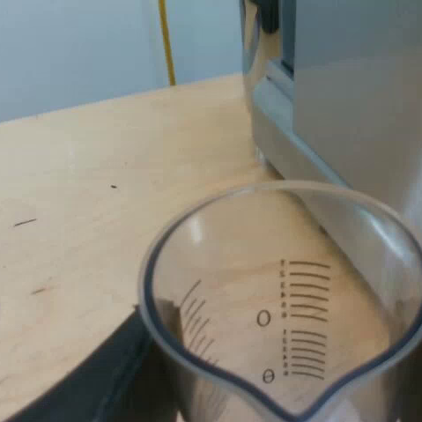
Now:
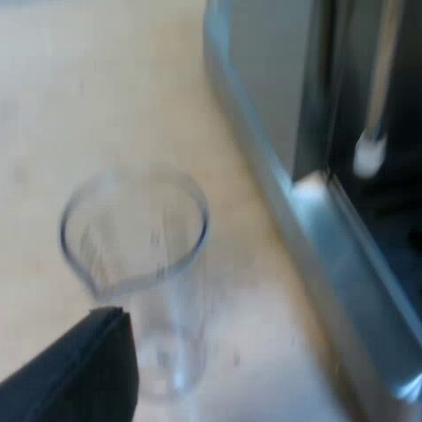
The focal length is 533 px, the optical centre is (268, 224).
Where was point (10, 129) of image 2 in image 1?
[23, 234]
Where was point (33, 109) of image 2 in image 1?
[50, 208]
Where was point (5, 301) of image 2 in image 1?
out of view
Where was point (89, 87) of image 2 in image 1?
[117, 176]
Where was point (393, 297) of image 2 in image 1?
out of view
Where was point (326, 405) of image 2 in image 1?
out of view
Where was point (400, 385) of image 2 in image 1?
out of view
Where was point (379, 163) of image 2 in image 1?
out of view
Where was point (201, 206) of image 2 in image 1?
hidden
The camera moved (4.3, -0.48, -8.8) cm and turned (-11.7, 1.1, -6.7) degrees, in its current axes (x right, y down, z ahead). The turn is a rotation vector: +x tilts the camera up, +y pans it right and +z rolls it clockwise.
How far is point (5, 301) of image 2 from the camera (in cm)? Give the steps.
Match in image 1: out of view, so can't triangulate
Depth by eye ≈ 30.2 cm
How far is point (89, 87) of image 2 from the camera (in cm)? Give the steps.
Match in image 1: (117, 176)
Lens distortion: small
With the camera's turn undone = (117, 176) rotated by (11.7, -1.1, 6.7) degrees = (112, 43)
Parallax in y = 43 - 87 = -44 px
Pixels from centre = 43 - 224 = -181 px
Depth = (focal length × move down - pixels from centre × move ahead) / parallax = (533 × (-0.48) - (-181) × (-8.8)) / (-44) = (-255.84 - 1592.8) / (-44) = -1848.64 / (-44) = 42.0 cm
